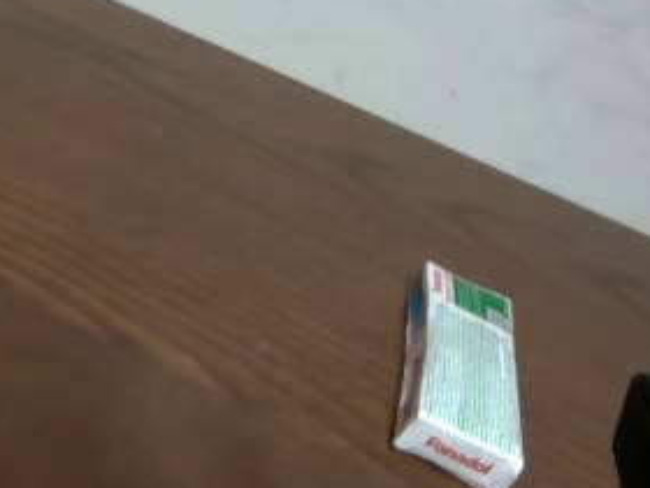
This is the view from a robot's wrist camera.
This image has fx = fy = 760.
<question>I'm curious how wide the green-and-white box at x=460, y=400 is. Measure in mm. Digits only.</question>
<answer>52</answer>
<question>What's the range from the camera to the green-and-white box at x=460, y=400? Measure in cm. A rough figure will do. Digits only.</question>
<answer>32</answer>
